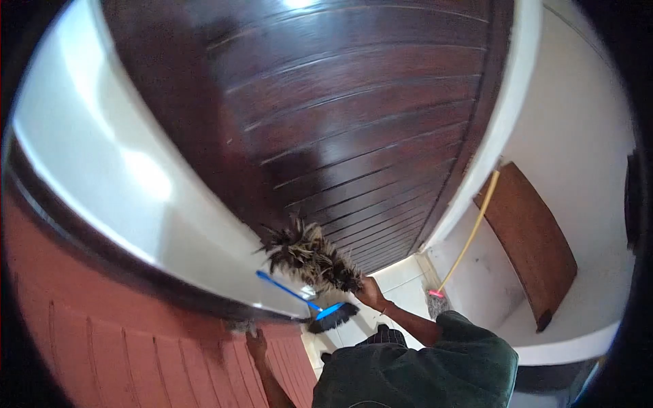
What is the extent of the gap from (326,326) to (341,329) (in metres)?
0.124

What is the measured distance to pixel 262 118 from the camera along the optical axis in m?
0.335

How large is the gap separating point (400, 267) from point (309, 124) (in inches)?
61.27

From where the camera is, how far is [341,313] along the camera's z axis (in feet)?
4.646

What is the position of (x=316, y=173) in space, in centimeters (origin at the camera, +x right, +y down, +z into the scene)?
(-1.7, -7.0, 49.7)

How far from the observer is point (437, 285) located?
53.84 inches

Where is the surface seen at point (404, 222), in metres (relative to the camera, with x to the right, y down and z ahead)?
(0.389, 0.094, 0.947)

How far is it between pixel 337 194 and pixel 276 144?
263 millimetres

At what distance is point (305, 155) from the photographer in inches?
17.22

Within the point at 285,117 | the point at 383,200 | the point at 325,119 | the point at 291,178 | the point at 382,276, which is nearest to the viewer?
the point at 285,117

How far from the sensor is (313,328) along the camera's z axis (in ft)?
4.694

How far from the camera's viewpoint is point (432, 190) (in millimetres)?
787

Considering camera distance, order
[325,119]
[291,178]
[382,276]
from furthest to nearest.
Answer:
[382,276], [291,178], [325,119]

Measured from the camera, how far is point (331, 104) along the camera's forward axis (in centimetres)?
36.0

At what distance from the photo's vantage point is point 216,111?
11.73 inches

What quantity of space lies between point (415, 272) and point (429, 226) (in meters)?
0.580

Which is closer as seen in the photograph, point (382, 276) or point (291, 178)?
point (291, 178)

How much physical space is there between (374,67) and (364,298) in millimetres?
565

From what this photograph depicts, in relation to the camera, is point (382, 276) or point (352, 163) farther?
point (382, 276)

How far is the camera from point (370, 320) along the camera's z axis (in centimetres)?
138.0

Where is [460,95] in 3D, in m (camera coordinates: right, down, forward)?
(0.368, -0.290, 0.417)

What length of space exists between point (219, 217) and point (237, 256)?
21.8 centimetres

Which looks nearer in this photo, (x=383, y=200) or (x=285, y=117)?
(x=285, y=117)
